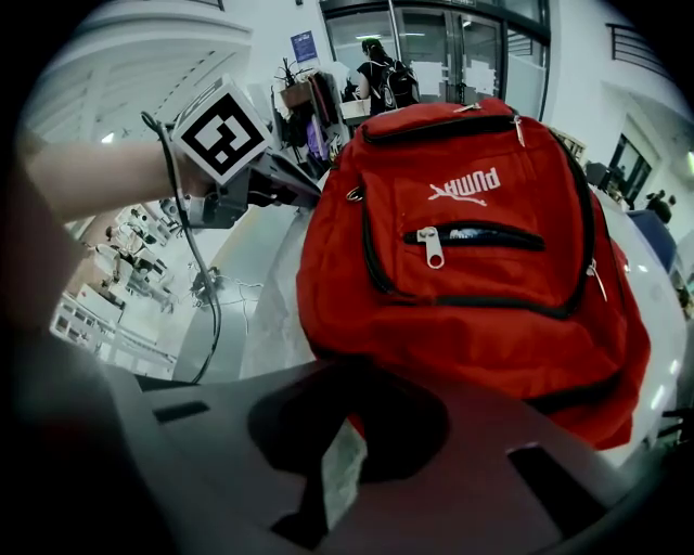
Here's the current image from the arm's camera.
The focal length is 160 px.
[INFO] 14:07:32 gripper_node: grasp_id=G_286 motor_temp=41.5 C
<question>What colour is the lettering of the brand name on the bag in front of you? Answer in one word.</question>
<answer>White</answer>
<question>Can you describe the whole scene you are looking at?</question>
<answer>A red bag with black zips fills much of the view, resting on a pale surface just beyond my gripper. To the left, an arm reaches in near a device with a black-and-white square marker on it. Behind are a bright indoor space, glass doors, clothes hanging on a rack and a few people.</answer>
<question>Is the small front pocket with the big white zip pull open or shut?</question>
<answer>Partly open</answer>
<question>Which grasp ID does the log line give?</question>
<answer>The log line gives the grasp ID as G_286.</answer>
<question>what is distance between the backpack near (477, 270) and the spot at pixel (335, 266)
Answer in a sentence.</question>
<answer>The distance is about 11.7 centimetres.</answer>
